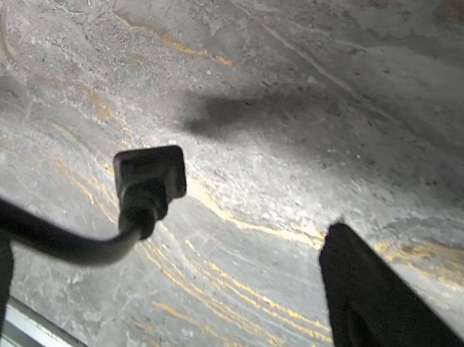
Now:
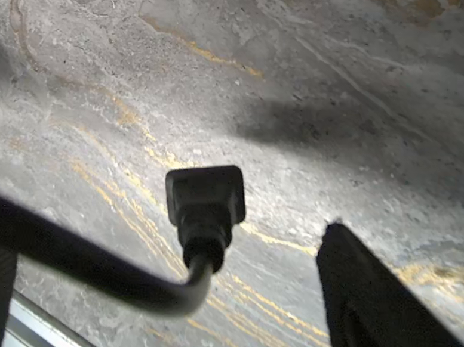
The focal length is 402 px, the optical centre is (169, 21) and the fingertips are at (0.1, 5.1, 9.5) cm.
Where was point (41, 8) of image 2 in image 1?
[19, 8]
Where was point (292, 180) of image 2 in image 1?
[264, 165]
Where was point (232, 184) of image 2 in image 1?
[171, 161]
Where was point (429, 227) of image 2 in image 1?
[395, 205]
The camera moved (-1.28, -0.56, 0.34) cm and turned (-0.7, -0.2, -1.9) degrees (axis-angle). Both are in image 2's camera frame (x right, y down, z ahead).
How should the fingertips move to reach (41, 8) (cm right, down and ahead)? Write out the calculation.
Same point in image 1: (19, 8)
Lens distortion: small
Corrected for the turn = (19, 8) rotated by (0.7, 0.2, 1.9) degrees = (21, -2)
Parallax in x = 21 - 41 = -20 px
Pixels from centre = 21 - 169 = -148 px
Depth = (focal length * move right - pixels from centre * move ahead) / parallax = (402 * (-1.28) - (-148) * 0.34) / (-20) = (-514.56 - (-50.32)) / (-20) = -464.24 / (-20) = 23.2 cm
Right of the camera = (x - centre x) * depth / focal length = (41 - 169) * 23.2 / 402 = -7.4 cm
Down from the camera = (y - centre y) * depth / focal length = (8 - 21) * 23.2 / 402 = -0.8 cm
From the fingertips = (right, down, depth) - fingertips = (-7.4, -0.8, 23.2) - (0.1, 5.1, 9.5) = (-7.5, -5.9, 13.7) cm
If I closed now, would that point be between the fingertips? no
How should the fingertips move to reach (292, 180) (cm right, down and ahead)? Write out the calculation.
Same point in image 1: (264, 165)
Lens distortion: small
Corrected for the turn = (264, 165) rotated by (0.7, 0.2, 1.9) degrees = (260, 163)
Parallax in x = 260 - 292 = -32 px
Pixels from centre = 260 - 169 = 91 px
Depth = (focal length * move right - pixels from centre * move ahead) / parallax = (402 * (-1.28) - 91 * 0.34) / (-32) = (-514.56 - 30.94) / (-32) = -545.5 / (-32) = 17.0 cm
Right of the camera ≈ 5.2 cm
Down from the camera ≈ 6.3 cm
From the fingertips = (right, down, depth) - fingertips = (5.2, 6.3, 17.0) - (0.1, 5.1, 9.5) = (5.1, 1.2, 7.5) cm
If I closed now, would that point be between the fingertips? no
